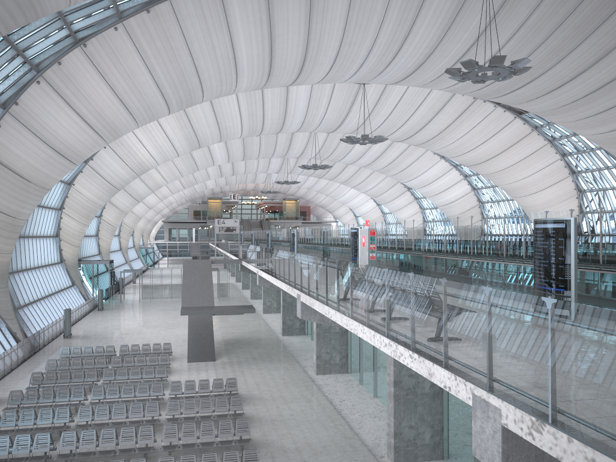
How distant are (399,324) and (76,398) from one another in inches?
643

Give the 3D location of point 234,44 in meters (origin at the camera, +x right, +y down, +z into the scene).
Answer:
(-3.82, -9.65, 27.65)

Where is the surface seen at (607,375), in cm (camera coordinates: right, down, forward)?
(215, 104, 383)

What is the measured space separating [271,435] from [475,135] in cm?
4102

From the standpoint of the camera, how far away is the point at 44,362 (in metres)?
27.5

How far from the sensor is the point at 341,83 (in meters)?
44.7

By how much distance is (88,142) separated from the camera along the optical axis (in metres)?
29.3

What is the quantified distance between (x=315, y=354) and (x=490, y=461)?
67.0ft

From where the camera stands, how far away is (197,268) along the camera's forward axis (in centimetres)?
3147

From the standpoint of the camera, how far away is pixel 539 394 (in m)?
4.58

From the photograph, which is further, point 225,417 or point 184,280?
point 184,280

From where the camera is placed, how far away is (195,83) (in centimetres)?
2947

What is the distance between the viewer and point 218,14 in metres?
25.6

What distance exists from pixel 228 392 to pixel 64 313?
663 inches

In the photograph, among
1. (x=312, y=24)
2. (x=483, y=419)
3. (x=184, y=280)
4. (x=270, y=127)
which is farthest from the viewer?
(x=270, y=127)

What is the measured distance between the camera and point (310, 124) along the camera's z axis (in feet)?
165

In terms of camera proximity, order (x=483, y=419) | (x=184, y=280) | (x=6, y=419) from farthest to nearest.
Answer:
(x=184, y=280) → (x=6, y=419) → (x=483, y=419)

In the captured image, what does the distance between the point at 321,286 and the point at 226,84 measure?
21.8 meters

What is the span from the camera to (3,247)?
28930 millimetres

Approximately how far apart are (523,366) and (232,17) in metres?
24.8

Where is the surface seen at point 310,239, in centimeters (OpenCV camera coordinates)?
(22, 70, 4256)

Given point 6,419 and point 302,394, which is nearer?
point 6,419

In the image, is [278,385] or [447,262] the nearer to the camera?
[447,262]
